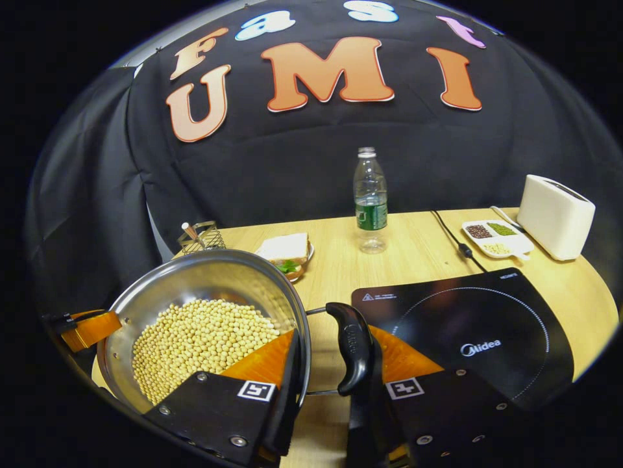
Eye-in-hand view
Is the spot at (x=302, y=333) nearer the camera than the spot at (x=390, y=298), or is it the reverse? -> The spot at (x=302, y=333).
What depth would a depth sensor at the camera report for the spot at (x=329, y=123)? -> 497 millimetres.
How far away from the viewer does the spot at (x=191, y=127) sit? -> 550 millimetres.
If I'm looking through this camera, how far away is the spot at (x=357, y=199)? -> 372 millimetres.
